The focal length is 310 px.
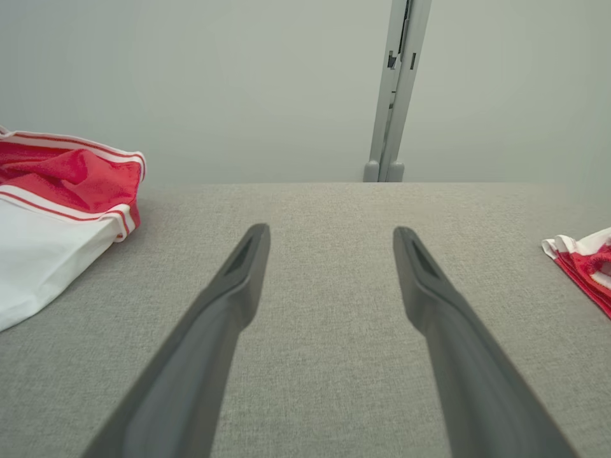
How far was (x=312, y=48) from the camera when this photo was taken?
0.640 metres

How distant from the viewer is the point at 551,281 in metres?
0.281

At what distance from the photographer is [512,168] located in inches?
33.19

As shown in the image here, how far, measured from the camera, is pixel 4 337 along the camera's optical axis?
0.231 m

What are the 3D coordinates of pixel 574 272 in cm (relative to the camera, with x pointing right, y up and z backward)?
(26.5, -4.3, -28.5)

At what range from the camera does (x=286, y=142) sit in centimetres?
75.7

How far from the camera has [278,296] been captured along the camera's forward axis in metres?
0.262

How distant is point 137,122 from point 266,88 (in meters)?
0.302

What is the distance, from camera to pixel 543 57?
671mm

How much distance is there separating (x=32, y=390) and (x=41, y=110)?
0.709 metres

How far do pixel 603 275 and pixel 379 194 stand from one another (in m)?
0.250

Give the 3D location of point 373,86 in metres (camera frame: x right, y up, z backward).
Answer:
(0.159, 0.330, -0.696)

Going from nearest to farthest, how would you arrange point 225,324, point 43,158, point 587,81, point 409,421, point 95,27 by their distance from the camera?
point 225,324, point 409,421, point 43,158, point 95,27, point 587,81

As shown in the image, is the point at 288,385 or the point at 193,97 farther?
the point at 193,97

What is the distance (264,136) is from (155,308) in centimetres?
57.1

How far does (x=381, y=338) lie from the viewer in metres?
0.231

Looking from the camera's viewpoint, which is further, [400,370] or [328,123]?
[328,123]
